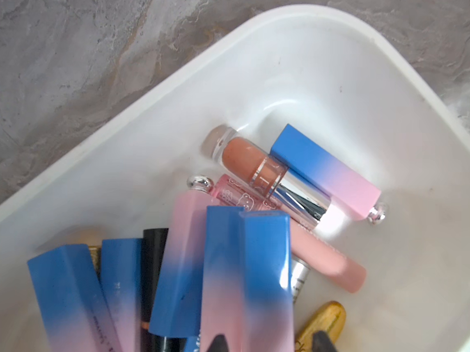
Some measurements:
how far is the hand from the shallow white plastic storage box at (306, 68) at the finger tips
13.5 centimeters in a straight line.
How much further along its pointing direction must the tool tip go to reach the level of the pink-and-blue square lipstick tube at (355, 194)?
Around 8.3 centimeters to go.
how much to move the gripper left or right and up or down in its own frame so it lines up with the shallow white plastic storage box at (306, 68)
It's 2.1 centimeters right and 7.3 centimeters up.
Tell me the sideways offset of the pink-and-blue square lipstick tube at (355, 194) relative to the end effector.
Roughly 5.1 centimeters right.
